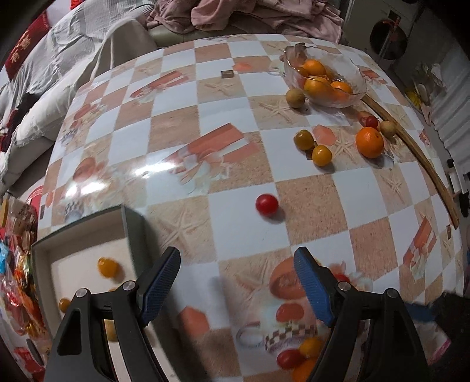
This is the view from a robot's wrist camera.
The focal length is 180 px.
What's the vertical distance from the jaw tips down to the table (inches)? Around 1.0 inches
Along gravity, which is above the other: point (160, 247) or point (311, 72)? Point (311, 72)
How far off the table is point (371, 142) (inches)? Around 1.0 inches
